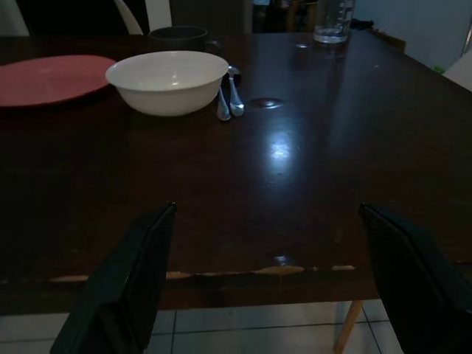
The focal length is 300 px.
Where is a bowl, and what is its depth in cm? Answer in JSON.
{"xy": [167, 79], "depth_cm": 43.7}
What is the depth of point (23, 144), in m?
0.328
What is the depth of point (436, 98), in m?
0.406
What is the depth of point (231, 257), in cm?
19.8
